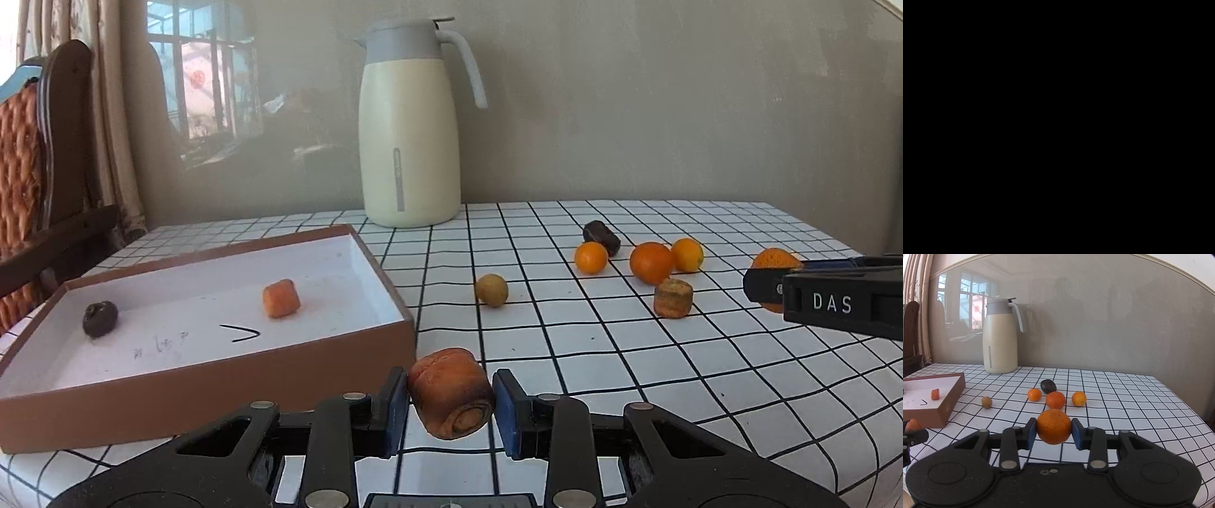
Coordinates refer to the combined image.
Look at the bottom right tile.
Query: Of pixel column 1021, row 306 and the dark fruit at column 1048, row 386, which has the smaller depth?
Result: dark fruit at column 1048, row 386
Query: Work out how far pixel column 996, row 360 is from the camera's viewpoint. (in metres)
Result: 0.493
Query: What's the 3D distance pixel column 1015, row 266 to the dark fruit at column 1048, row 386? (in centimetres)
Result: 53.9
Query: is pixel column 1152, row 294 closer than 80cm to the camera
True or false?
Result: true
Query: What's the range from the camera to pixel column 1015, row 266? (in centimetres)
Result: 49.4
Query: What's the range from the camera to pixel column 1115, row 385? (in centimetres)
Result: 47.1
